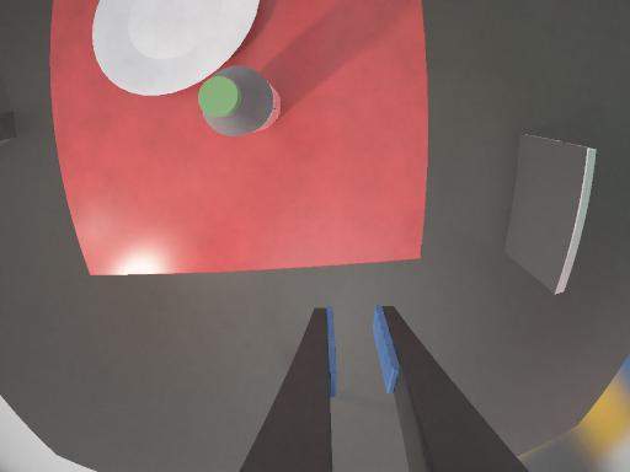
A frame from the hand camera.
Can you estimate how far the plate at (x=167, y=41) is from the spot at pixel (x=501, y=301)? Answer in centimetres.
Approx. 189.5 cm
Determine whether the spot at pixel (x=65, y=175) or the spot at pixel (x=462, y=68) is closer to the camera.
The spot at pixel (x=65, y=175)
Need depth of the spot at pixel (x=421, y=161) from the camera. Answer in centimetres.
Approx. 40.3 cm
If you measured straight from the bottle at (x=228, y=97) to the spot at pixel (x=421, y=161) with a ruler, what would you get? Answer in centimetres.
Approx. 30.7 cm
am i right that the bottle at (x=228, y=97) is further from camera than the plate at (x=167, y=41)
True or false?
False
